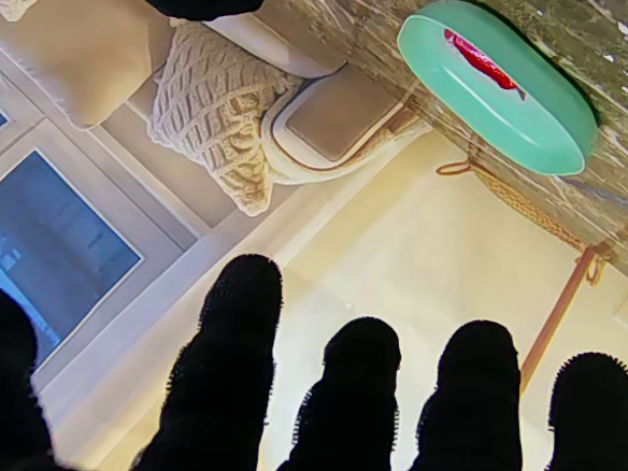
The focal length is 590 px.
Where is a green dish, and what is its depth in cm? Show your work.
Pixel: (477, 65)
Endpoints: (420, 12), (585, 165)
Size in pixels = sqrt((585 - 420)^2 + (165 - 12)^2) = 225 px
Actual size ≈ 12.2 cm
Distance = focal length * actual size / size in pixels = 590 * 12.2 / 225 = 32.0 cm
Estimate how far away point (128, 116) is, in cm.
72.9
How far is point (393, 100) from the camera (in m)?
0.62
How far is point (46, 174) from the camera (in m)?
0.73
